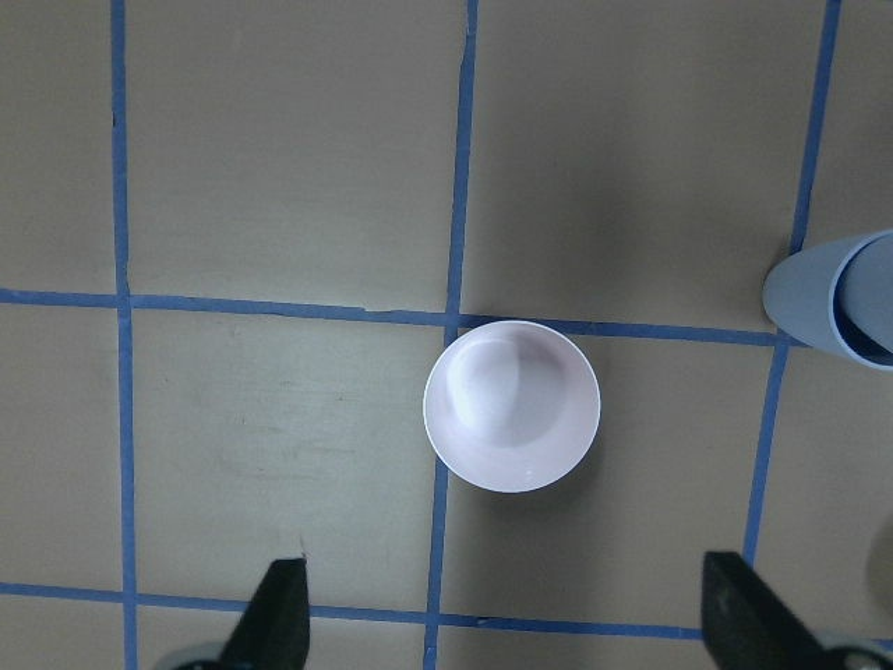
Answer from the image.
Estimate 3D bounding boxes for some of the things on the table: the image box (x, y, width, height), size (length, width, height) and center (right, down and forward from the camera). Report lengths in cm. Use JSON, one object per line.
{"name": "white bowl", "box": [423, 321, 178, 172], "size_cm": [11.7, 11.3, 4.0], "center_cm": [4.5, 4.8, 45.9]}

